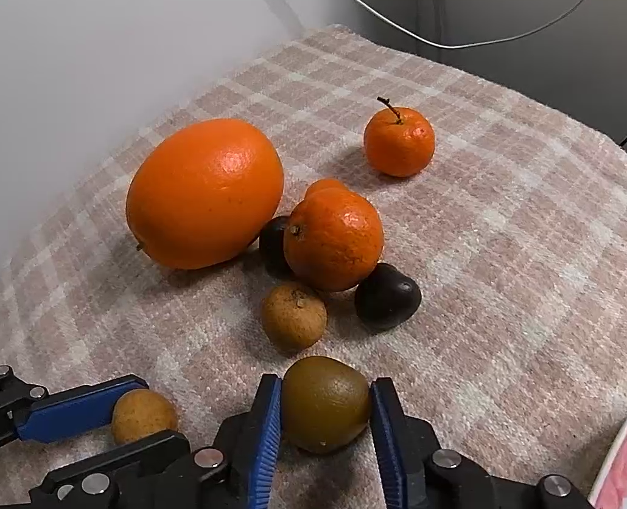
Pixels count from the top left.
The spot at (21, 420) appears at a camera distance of 4.3 inches.
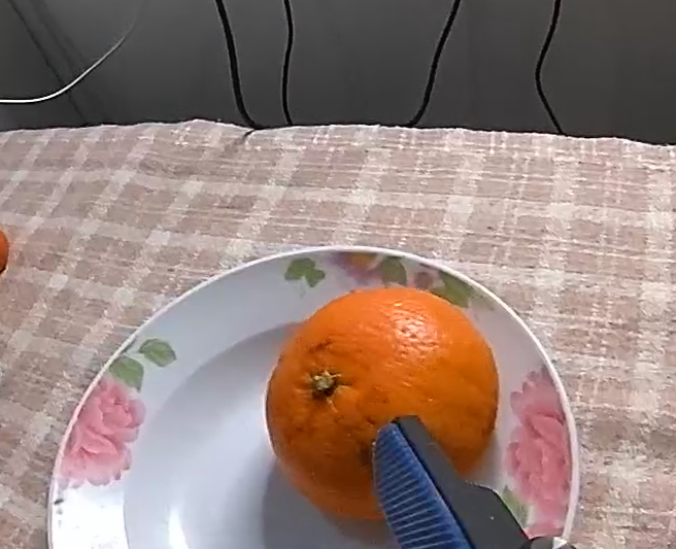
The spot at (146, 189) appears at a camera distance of 13.6 inches.
